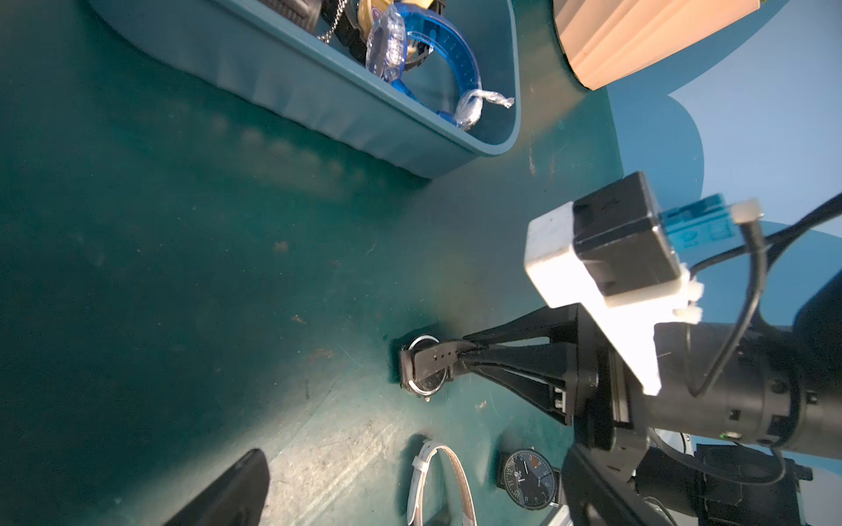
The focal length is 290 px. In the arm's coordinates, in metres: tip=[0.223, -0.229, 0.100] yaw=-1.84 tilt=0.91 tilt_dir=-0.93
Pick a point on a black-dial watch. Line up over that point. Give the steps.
Black-dial watch: at (527, 477)
Spot straight below the gripper: (318, 404)
Offset right in the picture: about 0.162 m
Offset up in the picture: about -0.065 m
Picture right, in the arm's axes = (cos(yaw), sin(yaw)) = (cos(-1.84), sin(-1.84)) = (-0.266, -0.964)
Picture up, in the arm's axes = (-sin(yaw), cos(yaw)) = (0.964, -0.266)
Move = offset right * picture right + offset up * picture up = 0.162 * (-0.266, -0.964) + (-0.065) * (0.964, -0.266) = (-0.106, -0.139) m
New position = tip + move = (0.223, -0.229) + (-0.106, -0.139) = (0.117, -0.368) m
Distance to move = sqrt((-0.106)^2 + (-0.139)^2) = 0.175 m
Lined up before moving (within 0.02 m)? 0.175 >= 0.02, so no
